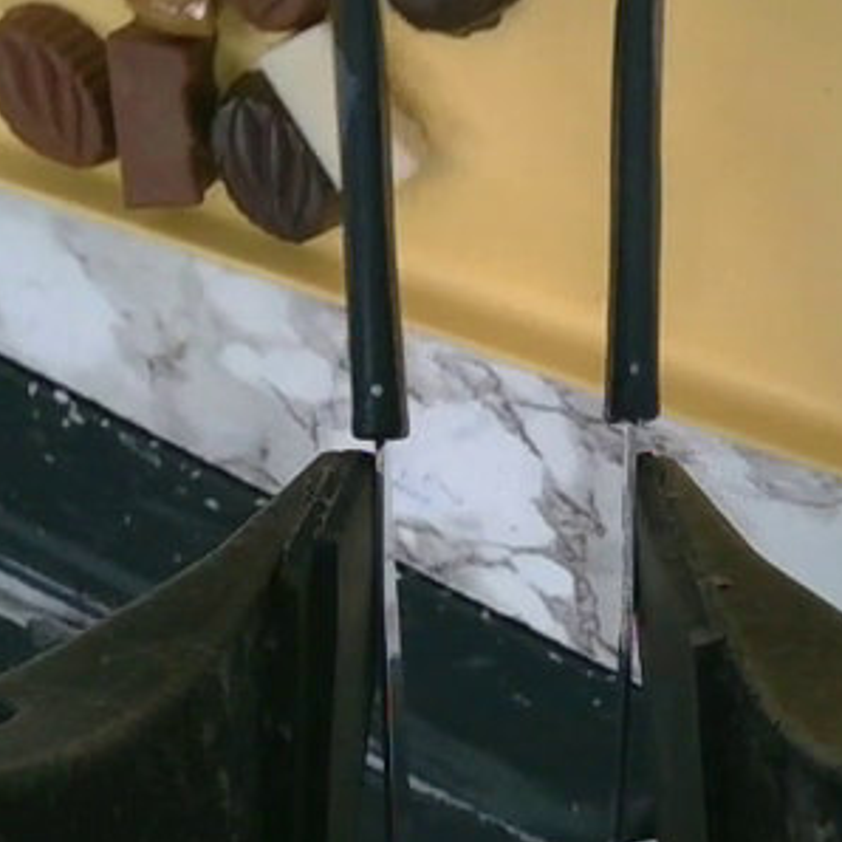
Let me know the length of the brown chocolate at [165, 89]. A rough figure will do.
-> 3 centimeters.
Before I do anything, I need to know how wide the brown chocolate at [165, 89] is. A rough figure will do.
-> 2 centimeters.
